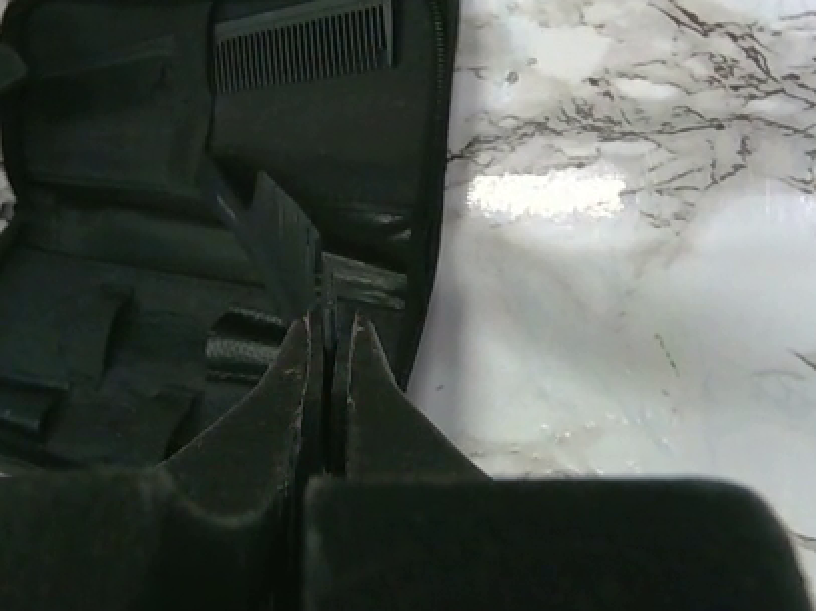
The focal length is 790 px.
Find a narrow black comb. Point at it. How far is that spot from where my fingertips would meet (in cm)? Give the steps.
Where the fingertips would meet: pixel (338, 337), depth ≈ 14.9 cm
Narrow black comb: pixel (335, 37), depth ≈ 28.0 cm
Ahead = object depth - fingertip depth = 28.0 - 14.9 = 13.1 cm
Right of the fingertips ≈ -0.6 cm
Down from the fingertips ≈ -8.9 cm
Straight-line distance = √(ahead² + right² + down²) = √(13.1² + (-0.6)² + (-8.9)²) = 15.8 cm
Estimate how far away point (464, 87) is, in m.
0.267
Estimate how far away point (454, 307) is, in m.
0.268
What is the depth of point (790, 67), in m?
0.219
